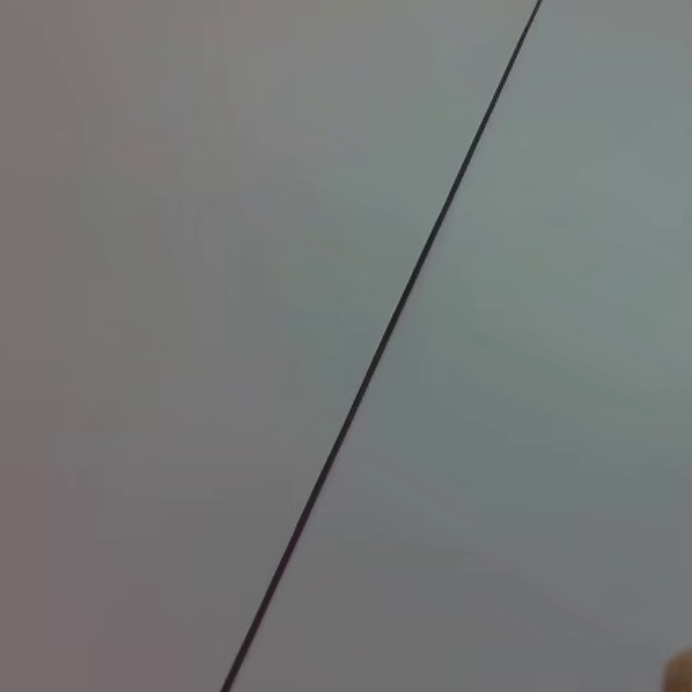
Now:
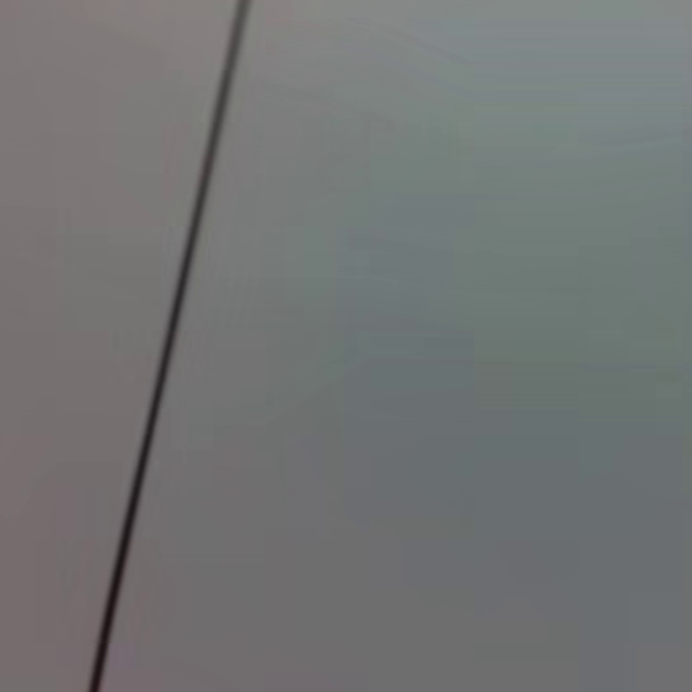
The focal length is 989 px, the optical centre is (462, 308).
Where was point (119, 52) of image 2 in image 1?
[330, 297]
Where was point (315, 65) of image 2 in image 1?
[481, 346]
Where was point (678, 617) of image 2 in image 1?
out of view
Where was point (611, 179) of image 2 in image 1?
out of view
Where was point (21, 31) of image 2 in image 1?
[259, 260]
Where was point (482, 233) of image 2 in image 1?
[585, 535]
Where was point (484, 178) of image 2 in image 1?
[598, 483]
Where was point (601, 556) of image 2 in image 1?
out of view
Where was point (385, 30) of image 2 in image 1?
[546, 328]
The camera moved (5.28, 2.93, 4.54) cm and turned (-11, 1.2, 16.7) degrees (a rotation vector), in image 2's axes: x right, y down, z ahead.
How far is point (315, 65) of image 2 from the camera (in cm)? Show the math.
Match in image 1: (481, 346)
Lens distortion: small
Corrected for the turn = (481, 346) rotated by (11, -1.2, -16.7) degrees = (443, 153)
Disparity in x = 443 - 315 = 128 px
Pixels from centre = 443 - 462 = -19 px
Depth = (focal length × move right - pixels from centre × move ahead) / disparity = (989 × 5.28 - (-19) × 4.54) / 128 = (5221.92 - (-86.26)) / 128 = 5308.18 / 128 = 41.5 cm
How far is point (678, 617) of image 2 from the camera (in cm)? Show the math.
Match in image 1: out of view, so can't triangulate
Depth ≈ 38.8 cm
